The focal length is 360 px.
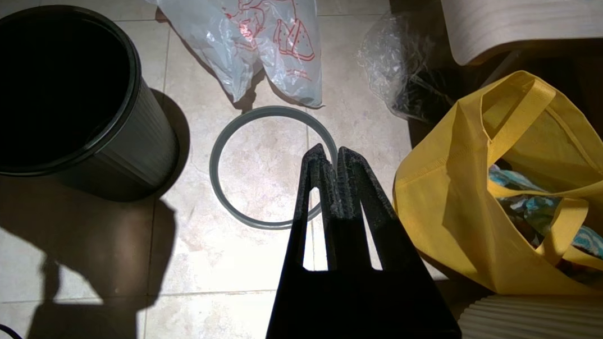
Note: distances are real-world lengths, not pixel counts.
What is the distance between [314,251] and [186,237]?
238 millimetres

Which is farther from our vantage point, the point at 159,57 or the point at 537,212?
the point at 159,57

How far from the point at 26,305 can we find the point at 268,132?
52.5 cm

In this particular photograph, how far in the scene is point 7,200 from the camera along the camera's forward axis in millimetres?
688

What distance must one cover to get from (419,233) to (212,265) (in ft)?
1.207

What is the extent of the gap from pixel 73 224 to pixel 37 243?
6.8cm

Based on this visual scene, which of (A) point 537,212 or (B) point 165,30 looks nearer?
(A) point 537,212

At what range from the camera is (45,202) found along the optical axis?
0.686 m

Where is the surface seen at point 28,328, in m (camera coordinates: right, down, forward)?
(-0.467, 0.271, 0.621)

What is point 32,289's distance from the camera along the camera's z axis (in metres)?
0.638

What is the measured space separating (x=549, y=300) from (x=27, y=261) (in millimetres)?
810

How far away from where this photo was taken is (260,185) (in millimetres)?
700

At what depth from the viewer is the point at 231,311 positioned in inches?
25.14

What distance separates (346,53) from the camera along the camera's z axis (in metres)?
0.801

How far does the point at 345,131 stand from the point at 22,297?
656 millimetres

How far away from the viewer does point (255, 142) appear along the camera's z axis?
726 mm

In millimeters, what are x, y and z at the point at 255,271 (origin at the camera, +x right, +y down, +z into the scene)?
(-83, 186, 658)

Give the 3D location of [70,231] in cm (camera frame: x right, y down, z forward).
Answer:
(-42.5, 11.4, 67.0)

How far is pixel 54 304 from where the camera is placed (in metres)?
0.633

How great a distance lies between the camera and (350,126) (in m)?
0.740
